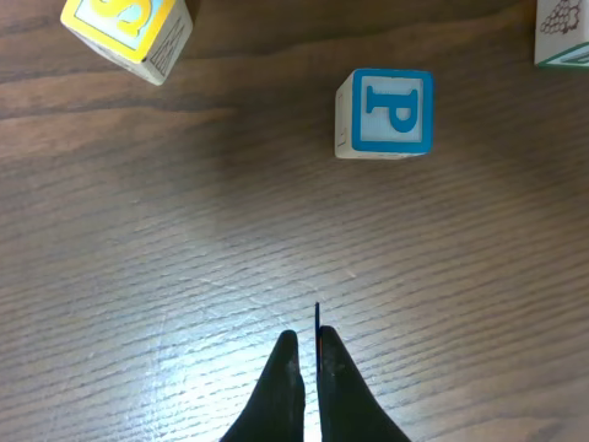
Q: I need the actual distance from the spot at pixel 545,168 to the spot at pixel 372,32, not the on-screen one. Give it in cm. Digits only.
A: 10.0
Q: i need the depth for the spot at pixel 372,32
Give it in cm. Digits only.
A: 16.9
Q: Report the depth value at the spot at pixel 141,354. Give it in cm. Digits only.
A: 16.9
Q: Is it more than 20 cm from the camera to the spot at pixel 444,52? Answer yes or no.
A: No.
Q: Can you tell how far the spot at pixel 239,366 is from the camera? Give it in cm. Digits only.
A: 17.3
Q: Does the spot at pixel 59,160 fall at a range of less than 8.3 cm from the camera? Answer yes or no.
A: No.
Q: I'm checking: the spot at pixel 545,168 further than 23 cm from the camera? Answer yes or no.
A: No.
Q: How far off is the spot at pixel 88,90 from whoever took this picture? Give it in cm. Digits only.
A: 16.0
